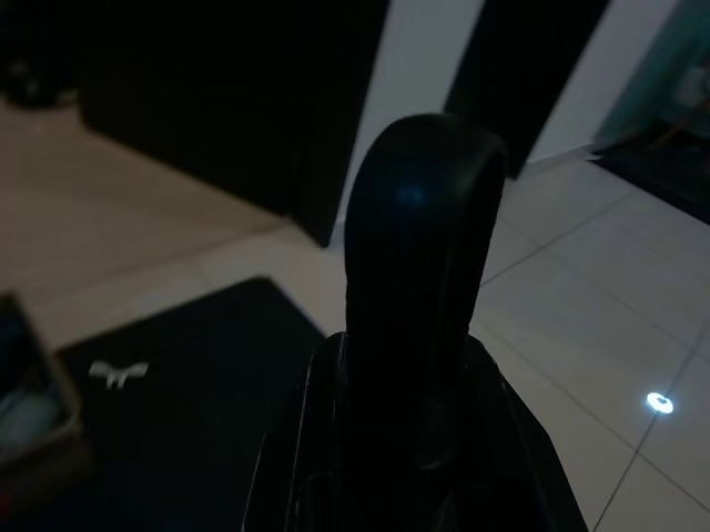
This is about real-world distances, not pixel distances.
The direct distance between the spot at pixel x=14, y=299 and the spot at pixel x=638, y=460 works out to 1.257 m.
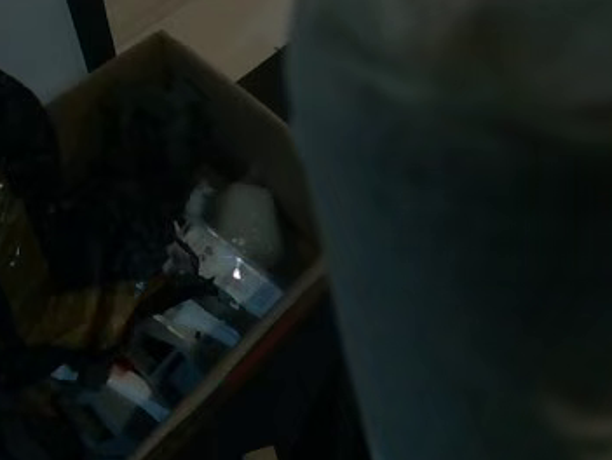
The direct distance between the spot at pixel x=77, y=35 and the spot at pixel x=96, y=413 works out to 0.378 m.
